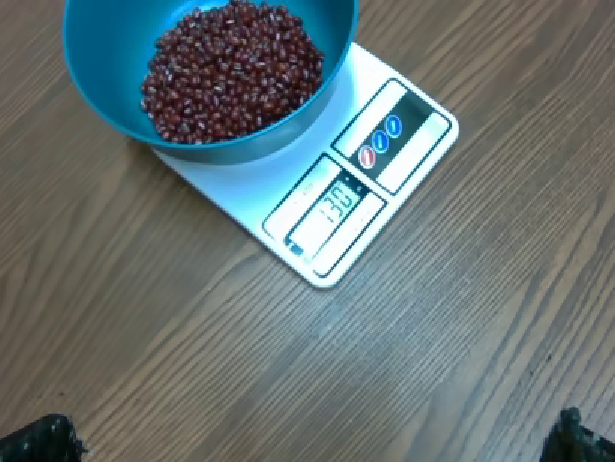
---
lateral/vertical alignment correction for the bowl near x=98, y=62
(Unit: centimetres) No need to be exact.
left: 13, up: 6
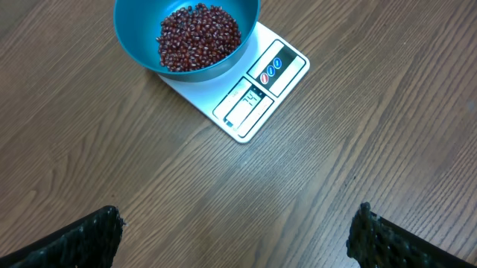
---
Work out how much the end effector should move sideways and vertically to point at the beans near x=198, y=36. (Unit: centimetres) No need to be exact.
left: 5, up: 5
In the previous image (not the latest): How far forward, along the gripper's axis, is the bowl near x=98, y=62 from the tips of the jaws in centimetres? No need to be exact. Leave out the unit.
24
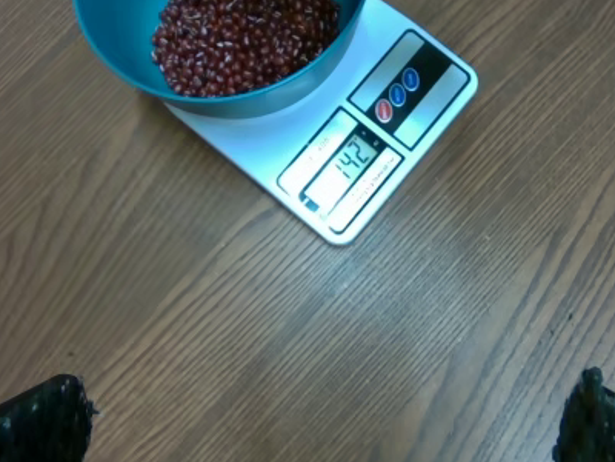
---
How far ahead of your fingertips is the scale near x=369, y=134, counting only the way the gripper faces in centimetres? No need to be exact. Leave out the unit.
25
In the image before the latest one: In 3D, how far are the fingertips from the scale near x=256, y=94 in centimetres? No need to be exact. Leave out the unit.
25
